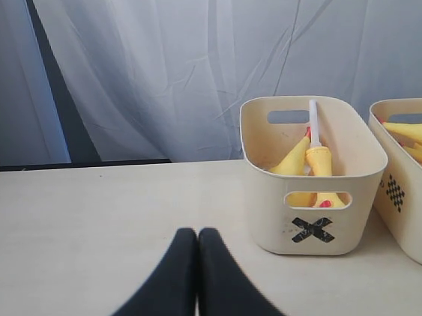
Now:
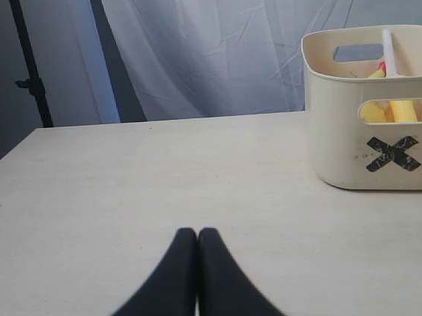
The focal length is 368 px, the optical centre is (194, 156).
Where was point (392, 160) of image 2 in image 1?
[312, 234]
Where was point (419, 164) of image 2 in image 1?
[333, 237]
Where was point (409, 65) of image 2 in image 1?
[331, 131]
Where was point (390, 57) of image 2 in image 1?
[315, 126]
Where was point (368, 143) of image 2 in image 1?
[293, 221]
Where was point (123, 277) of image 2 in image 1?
out of view
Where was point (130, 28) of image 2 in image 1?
[78, 64]
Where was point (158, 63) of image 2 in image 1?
[106, 96]
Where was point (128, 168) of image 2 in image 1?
[79, 227]
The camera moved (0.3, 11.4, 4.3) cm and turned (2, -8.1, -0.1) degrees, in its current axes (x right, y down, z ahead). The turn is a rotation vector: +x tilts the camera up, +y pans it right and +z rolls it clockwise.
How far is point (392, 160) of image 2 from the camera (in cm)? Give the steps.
Same point in image 1: (312, 234)
Lens distortion: small
Without the rotation = (312, 234) rotated by (-2, 8.1, 0.1) degrees = (374, 253)
Shift in y = 253 − 160 = 93 px
Pixels from centre = 253 − 156 = 97 px
Depth = (focal length × move down − pixels from centre × move ahead) ÷ shift = (368 × 11.4 − 97 × 4.3) ÷ 93 = (4195.2 − 417.1) ÷ 93 = 3778.1 ÷ 93 = 40.6 cm
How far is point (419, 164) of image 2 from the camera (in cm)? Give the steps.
Same point in image 1: (333, 237)
Lens distortion: small
Without the rotation = (333, 237) rotated by (-2, 8.1, 0.1) degrees = (398, 257)
Shift in y = 257 − 164 = 93 px
Pixels from centre = 257 − 156 = 101 px
Depth = (focal length × move down − pixels from centre × move ahead) ÷ shift = (368 × 11.4 − 101 × 4.3) ÷ 93 = (4195.2 − 434.3) ÷ 93 = 3760.9 ÷ 93 = 40.4 cm
